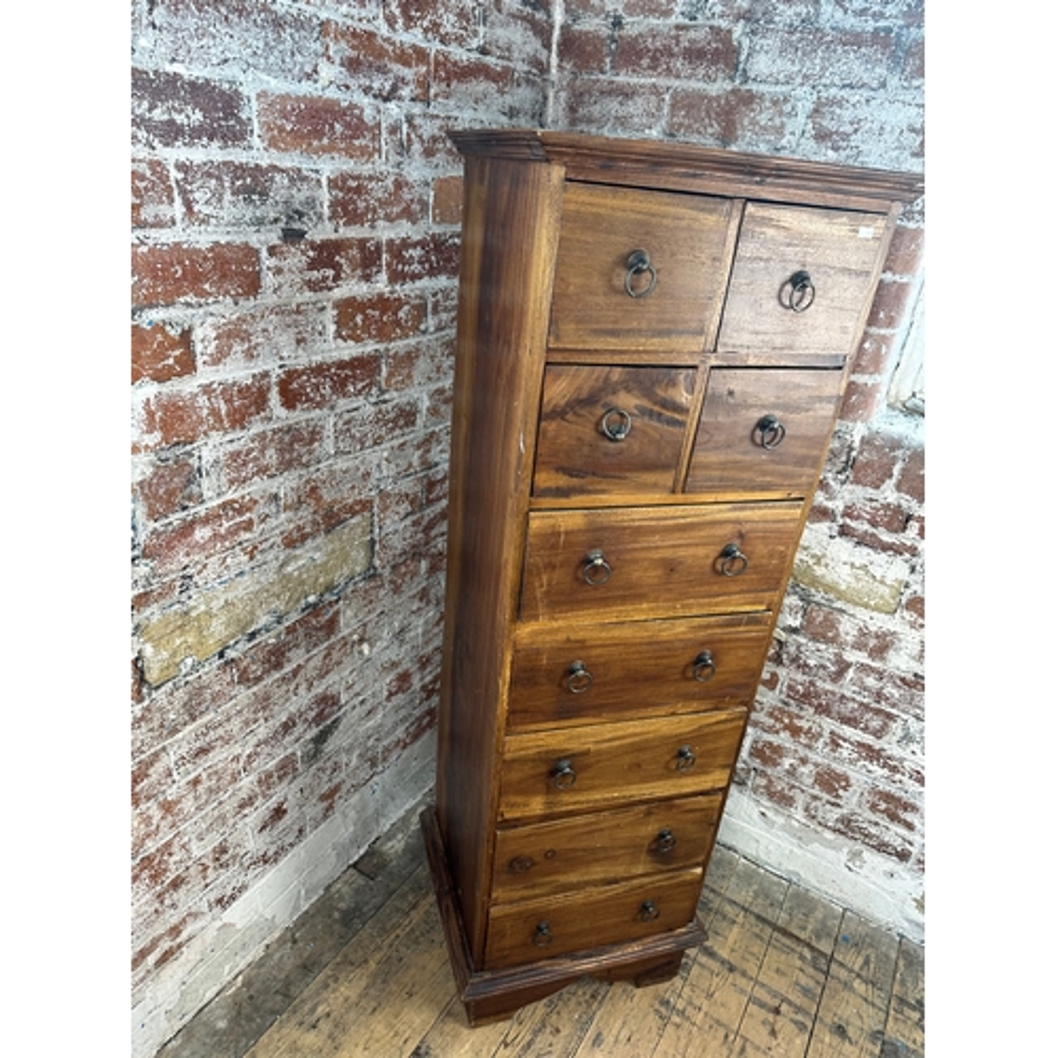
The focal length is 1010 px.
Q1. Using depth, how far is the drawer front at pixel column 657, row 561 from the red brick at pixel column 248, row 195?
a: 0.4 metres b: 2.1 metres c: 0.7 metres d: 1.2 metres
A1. c

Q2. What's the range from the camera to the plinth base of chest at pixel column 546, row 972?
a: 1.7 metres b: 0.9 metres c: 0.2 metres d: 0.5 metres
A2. a

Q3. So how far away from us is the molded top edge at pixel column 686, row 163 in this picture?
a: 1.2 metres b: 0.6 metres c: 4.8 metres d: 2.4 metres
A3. a

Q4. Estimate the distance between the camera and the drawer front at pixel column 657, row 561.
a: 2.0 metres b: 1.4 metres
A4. b

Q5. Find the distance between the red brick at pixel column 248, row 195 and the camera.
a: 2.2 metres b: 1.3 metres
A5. b

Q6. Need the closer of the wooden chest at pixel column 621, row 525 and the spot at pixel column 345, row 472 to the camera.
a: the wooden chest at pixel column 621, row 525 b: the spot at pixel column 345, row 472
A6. a

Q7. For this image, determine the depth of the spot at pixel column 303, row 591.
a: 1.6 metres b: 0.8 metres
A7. a

